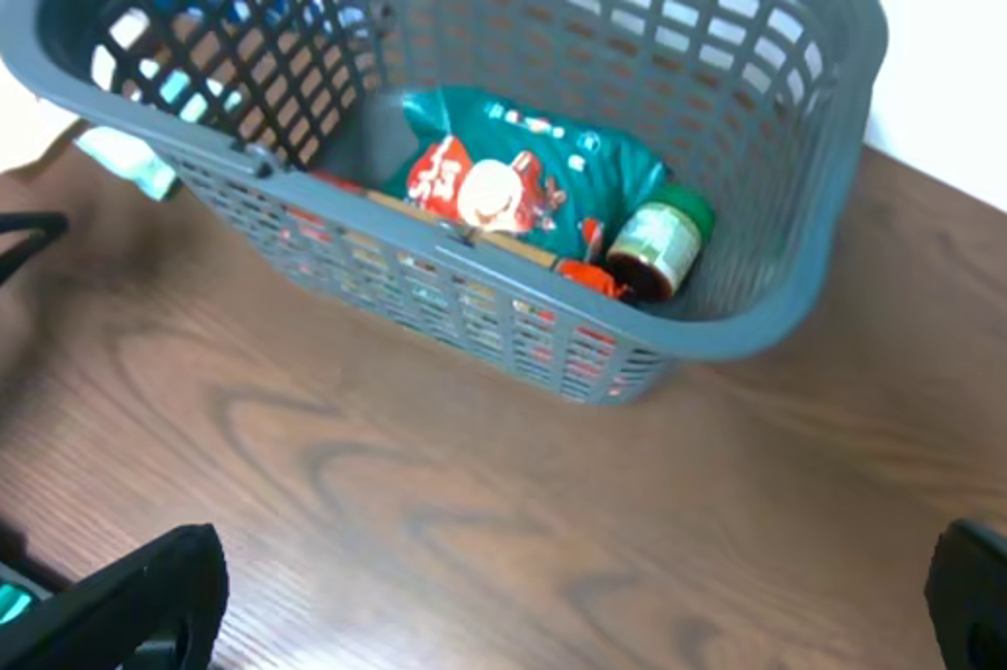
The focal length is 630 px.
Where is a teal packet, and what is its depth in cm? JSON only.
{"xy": [519, 172], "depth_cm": 51.7}
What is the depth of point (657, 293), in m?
0.538
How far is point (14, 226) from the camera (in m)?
0.459
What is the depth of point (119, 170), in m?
0.555
